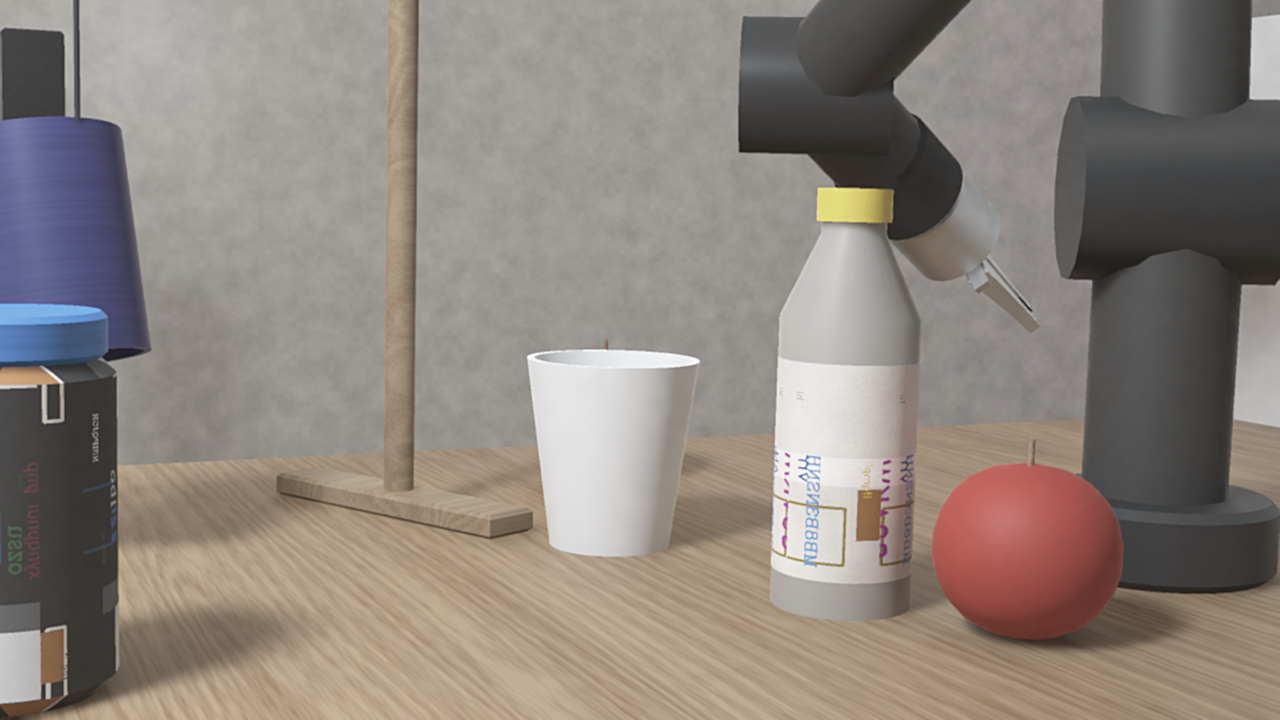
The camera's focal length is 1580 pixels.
Depth reading at the bottle seen at (846, 421)?
[1] 154 mm
[2] 616 mm
[3] 77 mm
[4] 308 mm

2

For this image, determine the depth of the cup seen at (611, 446).
[1] 1538 mm
[2] 713 mm

2

Compute the depth of pixel (999, 490) in camera coordinates.
[1] 985 mm
[2] 588 mm
[3] 210 mm
[4] 352 mm

2

Which is closer to the camera if you compare pixel (1060, 111) and pixel (1173, 454)?
[1] pixel (1173, 454)
[2] pixel (1060, 111)

1

What depth does the camera see pixel (931, 329) at?
[1] 4176 mm
[2] 2419 mm

1

depth from camera for pixel (900, 502)
[1] 374 mm
[2] 627 mm

2

